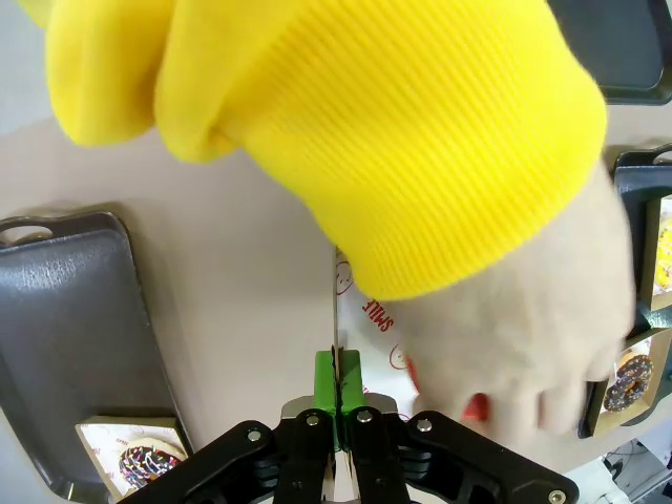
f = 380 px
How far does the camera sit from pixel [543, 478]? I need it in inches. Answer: 2.9
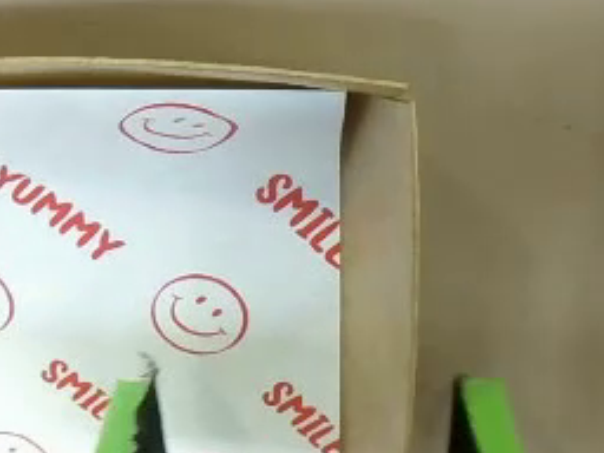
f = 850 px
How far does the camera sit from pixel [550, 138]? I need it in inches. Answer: 5.5
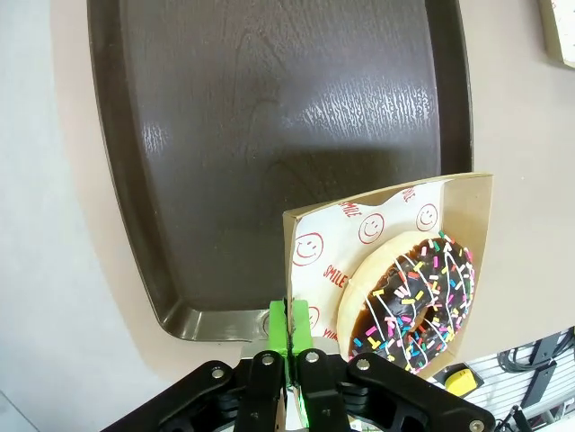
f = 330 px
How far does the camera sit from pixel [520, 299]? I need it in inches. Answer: 11.6
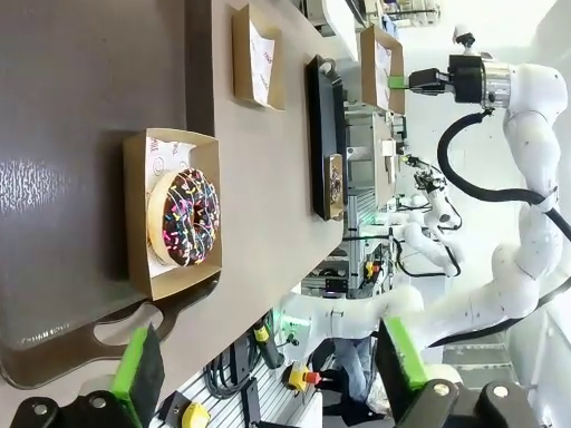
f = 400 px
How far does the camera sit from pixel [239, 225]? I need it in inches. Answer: 21.9
